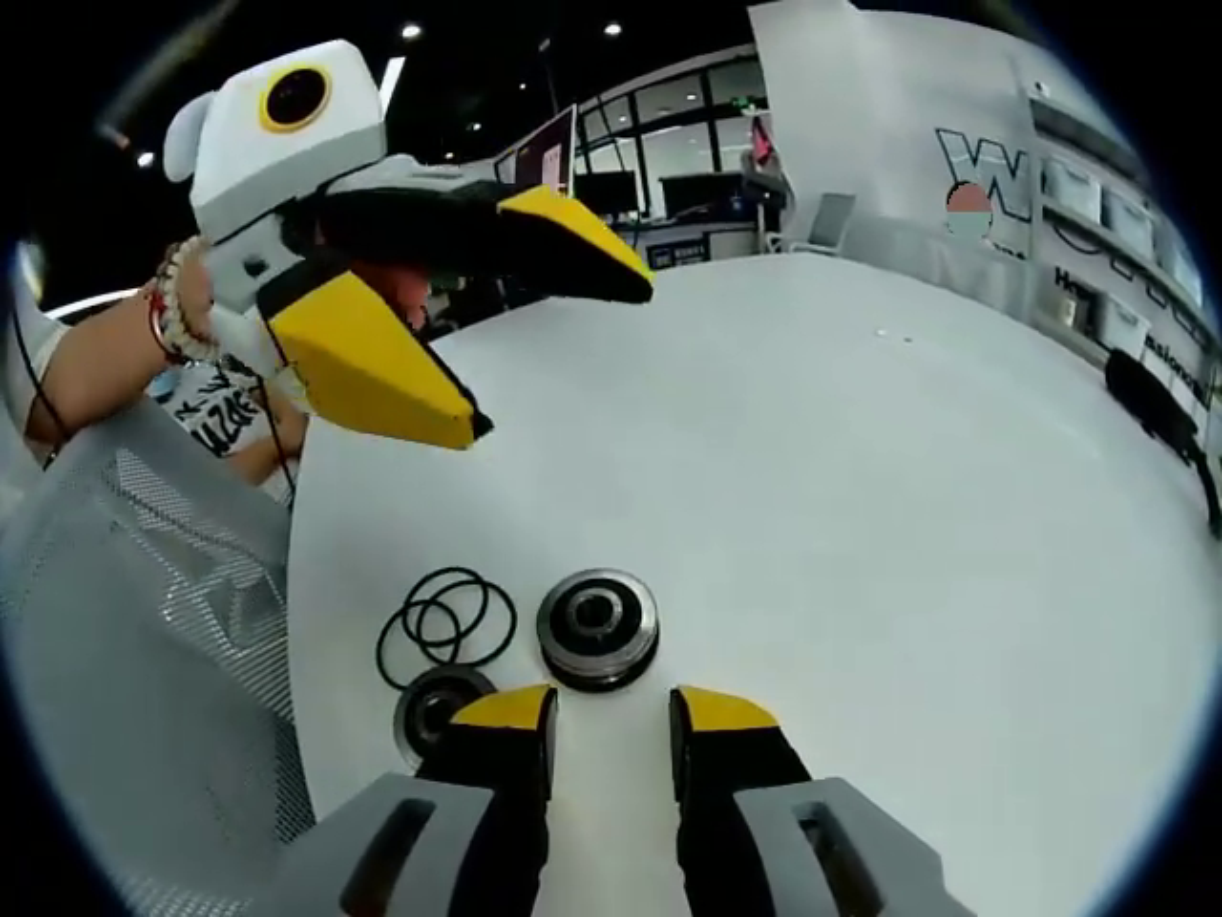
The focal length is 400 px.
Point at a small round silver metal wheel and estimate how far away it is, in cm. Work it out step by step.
Pixel: (596, 621)
Edges: (541, 643), (657, 617)
Apparent size = √((657 - 541)² + (643 - 617)²) = 119 px
Real size ≈ 4.0 cm
Distance from the camera = focal length × real size / apparent size = 400 × 4.0 / 119 = 13.4 cm
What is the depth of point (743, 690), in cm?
12.3
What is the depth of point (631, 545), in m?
0.181
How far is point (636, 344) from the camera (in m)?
0.372
